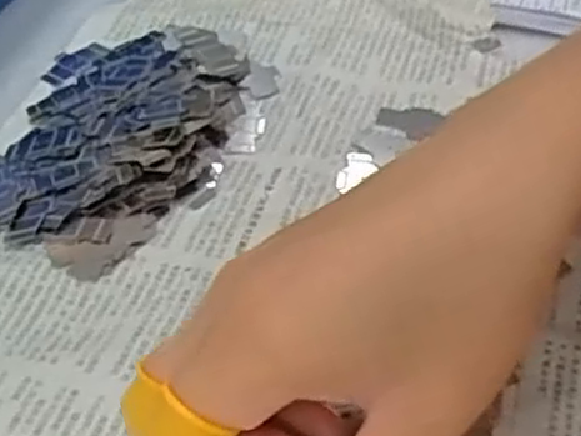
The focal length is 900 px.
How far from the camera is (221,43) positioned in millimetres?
405

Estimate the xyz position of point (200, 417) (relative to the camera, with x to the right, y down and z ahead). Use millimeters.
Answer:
(-20, 44, 196)

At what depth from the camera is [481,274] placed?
0.200 metres

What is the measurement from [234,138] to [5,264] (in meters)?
0.103

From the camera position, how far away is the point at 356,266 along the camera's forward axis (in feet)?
0.646

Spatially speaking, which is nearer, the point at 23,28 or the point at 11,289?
the point at 11,289

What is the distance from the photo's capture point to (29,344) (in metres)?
0.288

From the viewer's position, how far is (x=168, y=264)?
313mm

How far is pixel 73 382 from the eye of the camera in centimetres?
27.3

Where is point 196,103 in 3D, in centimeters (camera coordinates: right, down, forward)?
(-3.8, -4.6, 36.3)

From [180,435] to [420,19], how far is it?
10.40 inches

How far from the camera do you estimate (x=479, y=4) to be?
1.358ft

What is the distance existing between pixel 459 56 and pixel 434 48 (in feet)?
0.042

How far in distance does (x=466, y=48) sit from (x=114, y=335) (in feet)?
0.665

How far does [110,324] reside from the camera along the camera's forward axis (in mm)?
294

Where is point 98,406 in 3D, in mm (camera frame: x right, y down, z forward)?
(-58, 57, 266)

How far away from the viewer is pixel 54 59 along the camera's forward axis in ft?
1.331

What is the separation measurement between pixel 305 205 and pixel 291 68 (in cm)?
8.7

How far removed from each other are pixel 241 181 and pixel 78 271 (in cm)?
7.2
